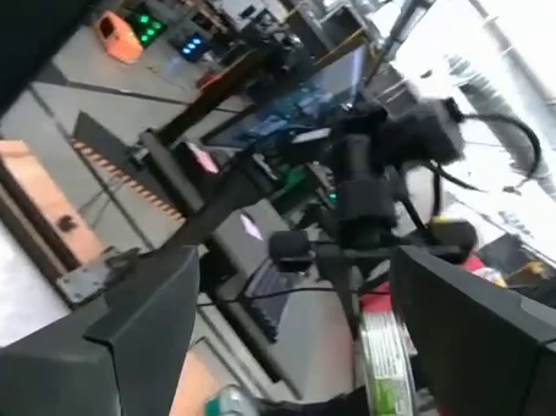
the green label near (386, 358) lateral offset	Right 98 mm.
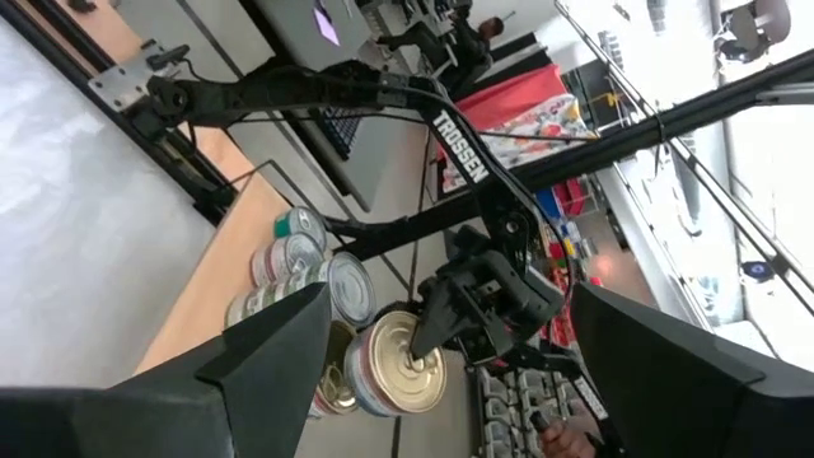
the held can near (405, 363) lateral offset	Left 16 mm.
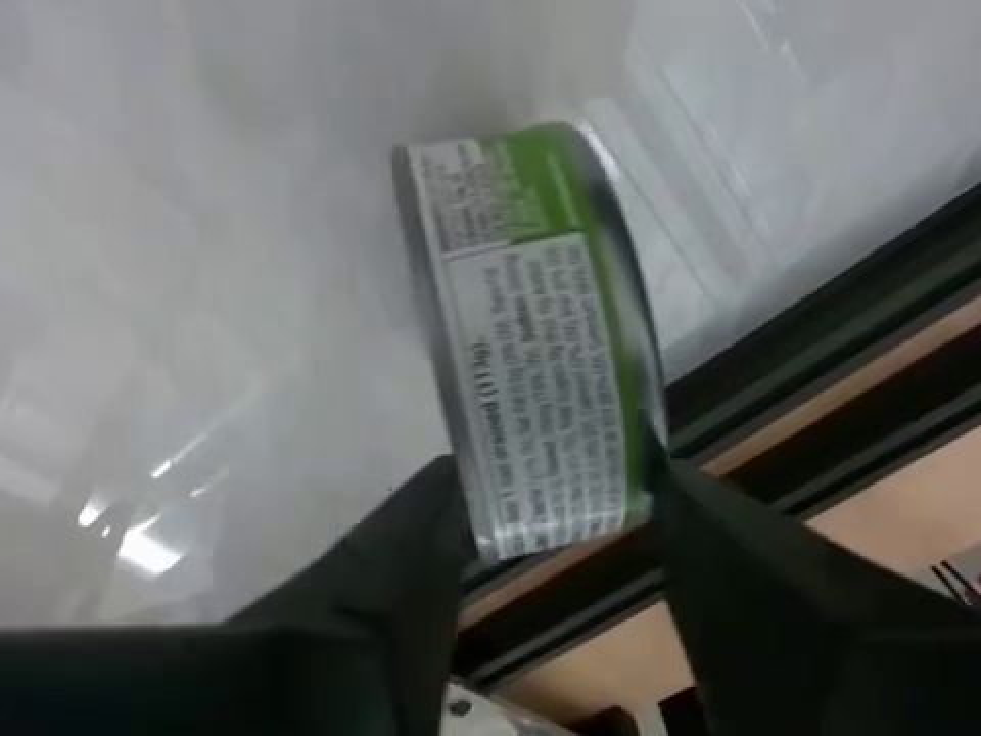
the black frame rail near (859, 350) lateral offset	Right 95 mm.
